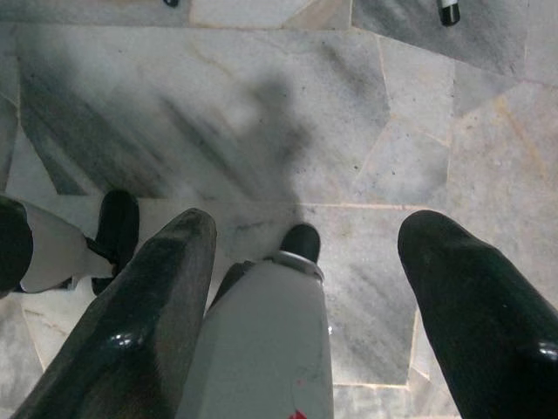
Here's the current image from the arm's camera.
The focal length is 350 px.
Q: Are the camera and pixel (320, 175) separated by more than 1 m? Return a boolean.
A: false
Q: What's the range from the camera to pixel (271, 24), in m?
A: 0.625 m
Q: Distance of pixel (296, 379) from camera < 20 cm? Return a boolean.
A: true
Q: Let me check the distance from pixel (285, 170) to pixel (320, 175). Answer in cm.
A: 6.3 cm
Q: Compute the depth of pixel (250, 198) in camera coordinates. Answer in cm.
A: 63.6 cm
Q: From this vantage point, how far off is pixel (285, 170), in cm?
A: 63.1 cm
